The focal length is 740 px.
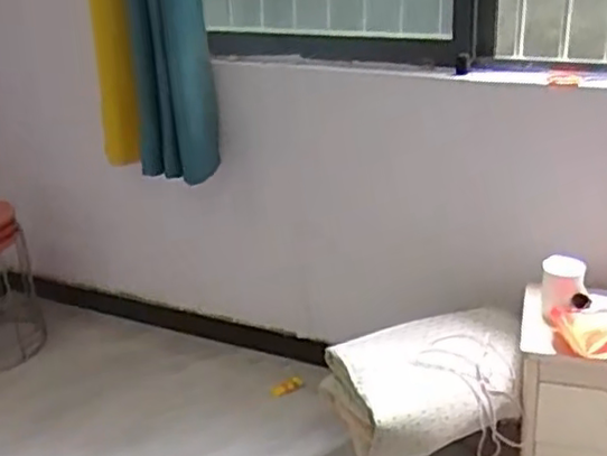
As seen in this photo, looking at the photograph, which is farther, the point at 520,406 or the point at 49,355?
the point at 49,355

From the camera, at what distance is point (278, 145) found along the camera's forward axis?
2.192 meters

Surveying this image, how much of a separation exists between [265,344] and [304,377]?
190mm

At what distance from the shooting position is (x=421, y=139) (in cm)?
197.3

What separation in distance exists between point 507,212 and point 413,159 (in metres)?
0.299

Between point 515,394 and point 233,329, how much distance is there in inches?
40.65

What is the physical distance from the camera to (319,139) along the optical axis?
2132 mm

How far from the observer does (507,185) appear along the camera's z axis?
77.62 inches

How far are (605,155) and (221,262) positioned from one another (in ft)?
4.410

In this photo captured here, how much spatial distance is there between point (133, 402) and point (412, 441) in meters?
0.966

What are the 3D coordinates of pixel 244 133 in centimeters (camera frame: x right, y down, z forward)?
(-17.7, -28.3, 220.9)

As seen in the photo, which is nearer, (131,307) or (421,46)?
(421,46)

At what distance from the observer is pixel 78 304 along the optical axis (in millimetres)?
2592

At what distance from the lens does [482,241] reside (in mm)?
2177

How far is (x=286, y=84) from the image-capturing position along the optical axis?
6.570 ft

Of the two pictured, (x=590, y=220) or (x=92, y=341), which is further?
(x=92, y=341)

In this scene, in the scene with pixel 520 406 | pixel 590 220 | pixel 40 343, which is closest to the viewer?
pixel 520 406

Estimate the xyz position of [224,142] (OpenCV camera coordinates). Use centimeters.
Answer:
(-24.5, -26.5, 228.3)

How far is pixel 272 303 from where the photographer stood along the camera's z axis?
2649 millimetres

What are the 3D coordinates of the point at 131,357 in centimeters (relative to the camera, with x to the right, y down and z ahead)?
(-54.2, 40.8, 237.3)

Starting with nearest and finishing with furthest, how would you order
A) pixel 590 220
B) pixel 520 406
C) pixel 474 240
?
pixel 520 406
pixel 590 220
pixel 474 240

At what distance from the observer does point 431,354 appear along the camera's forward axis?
1713mm

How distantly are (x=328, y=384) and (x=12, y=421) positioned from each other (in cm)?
96.1
